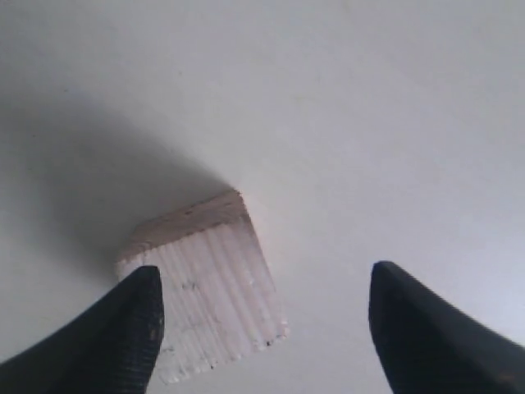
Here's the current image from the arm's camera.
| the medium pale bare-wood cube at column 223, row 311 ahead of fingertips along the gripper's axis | 0.9 inches. |
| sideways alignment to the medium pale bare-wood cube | Left by 0.6 inches. |
